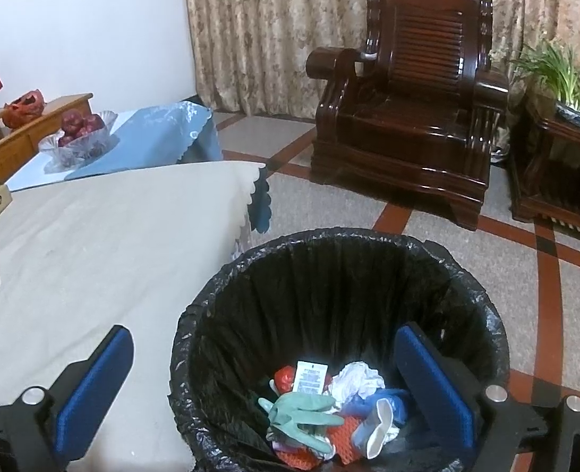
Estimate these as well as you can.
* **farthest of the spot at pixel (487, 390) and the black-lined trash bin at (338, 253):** The black-lined trash bin at (338, 253)
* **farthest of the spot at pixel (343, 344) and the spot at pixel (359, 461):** The spot at pixel (343, 344)
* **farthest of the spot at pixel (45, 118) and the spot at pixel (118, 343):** The spot at pixel (45, 118)
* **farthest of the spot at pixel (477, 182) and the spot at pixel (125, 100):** The spot at pixel (125, 100)
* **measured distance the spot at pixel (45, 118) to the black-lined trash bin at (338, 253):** 161.0cm
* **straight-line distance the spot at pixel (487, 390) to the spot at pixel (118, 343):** 11.3cm
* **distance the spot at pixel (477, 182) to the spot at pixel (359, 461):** 109.2cm
